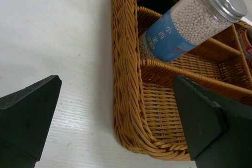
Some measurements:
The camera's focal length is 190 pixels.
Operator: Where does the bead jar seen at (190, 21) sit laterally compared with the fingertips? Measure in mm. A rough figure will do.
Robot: right by 81 mm
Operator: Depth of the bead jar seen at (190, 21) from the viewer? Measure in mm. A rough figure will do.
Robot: 214 mm
